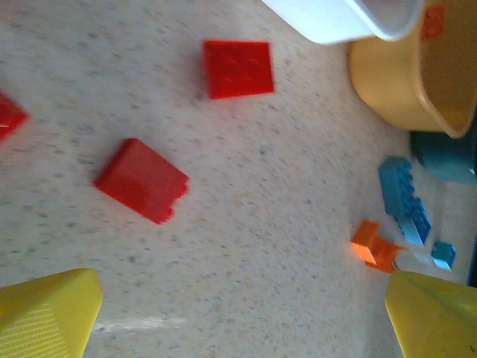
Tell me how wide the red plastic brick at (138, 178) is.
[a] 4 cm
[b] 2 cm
[a] 4 cm

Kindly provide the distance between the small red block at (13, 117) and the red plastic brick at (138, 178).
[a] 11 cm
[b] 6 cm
[b] 6 cm

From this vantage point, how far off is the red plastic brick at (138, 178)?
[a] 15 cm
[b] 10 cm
[a] 15 cm

